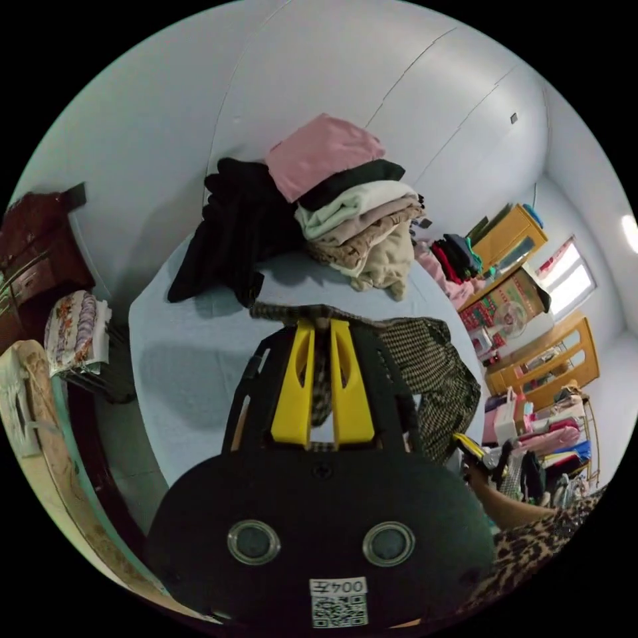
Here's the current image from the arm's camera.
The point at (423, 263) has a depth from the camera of 154.4 centimetres.
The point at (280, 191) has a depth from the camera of 37.9 centimetres.
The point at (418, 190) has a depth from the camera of 103.9 centimetres.
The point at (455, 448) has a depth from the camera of 46.3 centimetres.
